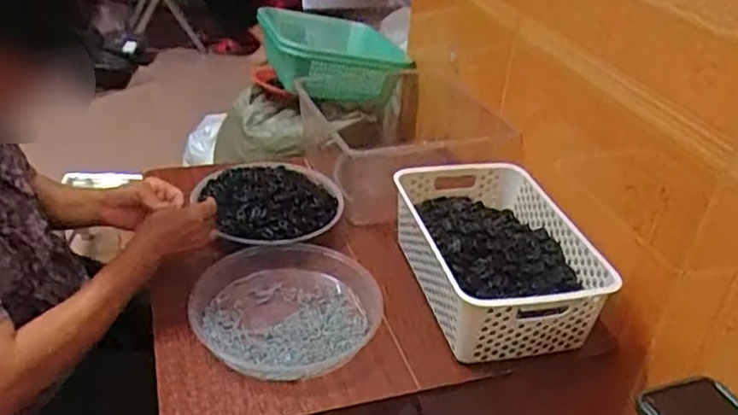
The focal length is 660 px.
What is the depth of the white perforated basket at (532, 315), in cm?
89.0
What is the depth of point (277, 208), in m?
0.977
